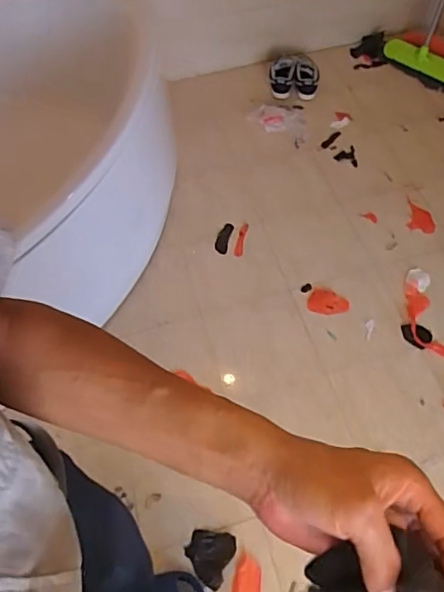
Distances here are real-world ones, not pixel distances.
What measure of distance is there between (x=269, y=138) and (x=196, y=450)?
1775 millimetres

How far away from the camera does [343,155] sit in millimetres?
1951

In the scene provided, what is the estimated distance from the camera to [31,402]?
41.2 cm

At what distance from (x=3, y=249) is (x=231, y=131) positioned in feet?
5.676

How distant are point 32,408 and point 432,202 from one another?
1700 mm

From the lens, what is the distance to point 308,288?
1.672 m

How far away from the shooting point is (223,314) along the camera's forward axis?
1.693 m

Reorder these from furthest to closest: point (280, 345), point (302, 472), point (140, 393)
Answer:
point (280, 345) > point (140, 393) > point (302, 472)

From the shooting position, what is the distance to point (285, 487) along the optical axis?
335mm

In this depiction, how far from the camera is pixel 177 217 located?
1.805 m

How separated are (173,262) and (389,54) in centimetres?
134.5

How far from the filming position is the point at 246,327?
1673mm

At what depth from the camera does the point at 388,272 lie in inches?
66.93

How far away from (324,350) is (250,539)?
1.827ft

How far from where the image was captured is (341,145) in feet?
6.424

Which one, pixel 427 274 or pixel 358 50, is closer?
pixel 427 274

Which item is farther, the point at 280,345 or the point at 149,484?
the point at 280,345

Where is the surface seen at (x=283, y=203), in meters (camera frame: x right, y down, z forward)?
(0.216, -0.329, 1.836)

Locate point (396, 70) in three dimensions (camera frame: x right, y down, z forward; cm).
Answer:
(74.4, -96.1, 215.5)

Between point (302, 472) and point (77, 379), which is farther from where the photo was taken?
point (77, 379)

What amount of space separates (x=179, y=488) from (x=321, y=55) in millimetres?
1851

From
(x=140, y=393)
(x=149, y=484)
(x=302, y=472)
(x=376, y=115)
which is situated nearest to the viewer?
(x=302, y=472)

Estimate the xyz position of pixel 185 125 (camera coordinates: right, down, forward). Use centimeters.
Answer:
(-13.8, -65.4, 195.7)
